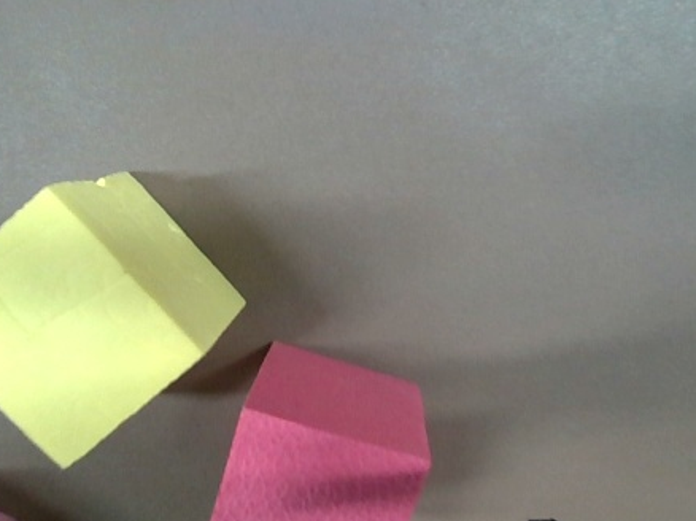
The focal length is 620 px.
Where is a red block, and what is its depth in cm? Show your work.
Location: (320, 480)
Opposite edges: (229, 454), (413, 511)
Span in the image = √((413 - 229)² + (511 - 454)²) = 193 px
Actual span ≈ 5.9 cm
Depth = focal length · actual span / span in the image = 620 · 5.9 / 193 = 19.0 cm
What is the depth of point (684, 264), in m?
0.228
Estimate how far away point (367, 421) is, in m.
0.199
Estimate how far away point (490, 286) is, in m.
0.231
